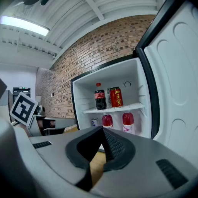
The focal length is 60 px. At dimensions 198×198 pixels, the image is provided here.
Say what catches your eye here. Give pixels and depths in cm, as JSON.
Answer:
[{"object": "red can", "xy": [116, 97], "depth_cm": 30.9}, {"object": "dark cola bottle", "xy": [100, 97], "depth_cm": 32.5}]

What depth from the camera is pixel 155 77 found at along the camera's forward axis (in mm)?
100

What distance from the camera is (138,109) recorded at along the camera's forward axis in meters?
0.332

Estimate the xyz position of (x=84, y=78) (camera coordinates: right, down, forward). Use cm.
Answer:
(-8.7, -11.7, 32.6)

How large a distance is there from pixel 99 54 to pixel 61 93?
43.30 inches

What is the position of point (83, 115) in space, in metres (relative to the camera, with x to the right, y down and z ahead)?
(-0.105, 0.114, 0.387)

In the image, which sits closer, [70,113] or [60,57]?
[70,113]

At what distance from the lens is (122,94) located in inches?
15.95

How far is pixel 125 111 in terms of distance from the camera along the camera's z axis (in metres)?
0.301

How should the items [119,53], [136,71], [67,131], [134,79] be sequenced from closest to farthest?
1. [136,71]
2. [134,79]
3. [119,53]
4. [67,131]

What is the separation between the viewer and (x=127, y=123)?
0.288m

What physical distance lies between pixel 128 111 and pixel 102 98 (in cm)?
16.2

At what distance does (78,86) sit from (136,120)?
467mm

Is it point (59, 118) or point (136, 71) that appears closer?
point (59, 118)

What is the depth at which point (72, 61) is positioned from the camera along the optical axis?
3.181 ft

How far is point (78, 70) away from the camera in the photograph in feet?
2.939

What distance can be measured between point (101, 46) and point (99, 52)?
4.46 inches

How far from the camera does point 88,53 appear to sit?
30.66 inches
